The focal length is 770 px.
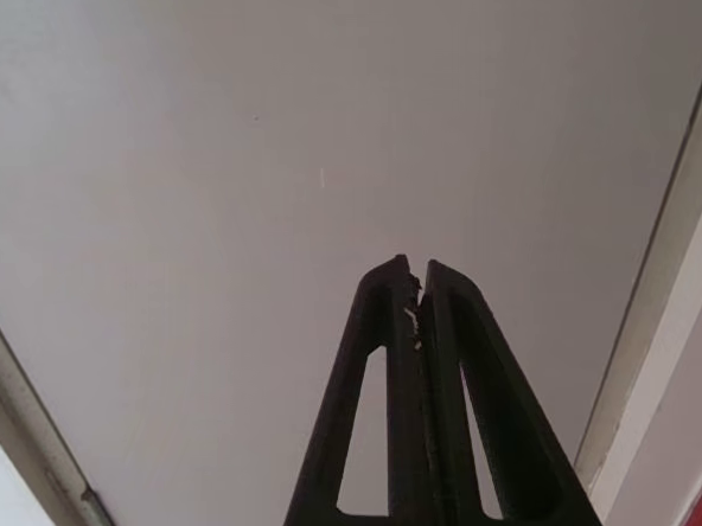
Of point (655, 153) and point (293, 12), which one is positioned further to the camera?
point (655, 153)

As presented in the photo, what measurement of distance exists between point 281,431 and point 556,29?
1.422 feet

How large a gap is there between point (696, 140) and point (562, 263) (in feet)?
0.421

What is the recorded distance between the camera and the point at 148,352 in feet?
2.045

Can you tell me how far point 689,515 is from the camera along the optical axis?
0.814 meters

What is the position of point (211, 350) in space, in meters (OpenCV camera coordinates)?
(-0.113, 0.071, 0.627)

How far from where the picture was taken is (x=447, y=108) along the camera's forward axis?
0.487 metres

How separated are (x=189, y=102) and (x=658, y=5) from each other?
277 mm

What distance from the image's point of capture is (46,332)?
598 mm

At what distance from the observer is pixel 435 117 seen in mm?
491

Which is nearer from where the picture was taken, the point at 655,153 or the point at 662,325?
the point at 655,153

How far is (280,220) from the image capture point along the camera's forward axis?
0.540 metres

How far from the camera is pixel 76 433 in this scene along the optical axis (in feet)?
2.282

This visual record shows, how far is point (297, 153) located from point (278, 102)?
3.9 cm

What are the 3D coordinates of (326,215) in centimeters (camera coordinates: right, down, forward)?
(-1.6, -3.3, 53.8)

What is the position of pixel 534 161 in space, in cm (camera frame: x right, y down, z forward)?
(12.2, -6.7, 52.2)

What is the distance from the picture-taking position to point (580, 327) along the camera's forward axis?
0.650 meters

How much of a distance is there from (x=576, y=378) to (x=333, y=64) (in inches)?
15.50

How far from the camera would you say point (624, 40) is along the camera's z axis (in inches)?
18.31

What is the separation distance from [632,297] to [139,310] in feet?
1.297

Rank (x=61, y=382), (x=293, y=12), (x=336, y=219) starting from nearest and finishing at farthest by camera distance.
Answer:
1. (x=293, y=12)
2. (x=336, y=219)
3. (x=61, y=382)

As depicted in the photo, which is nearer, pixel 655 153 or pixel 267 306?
pixel 655 153

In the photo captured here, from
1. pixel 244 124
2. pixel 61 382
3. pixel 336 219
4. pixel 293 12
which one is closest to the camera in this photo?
pixel 293 12
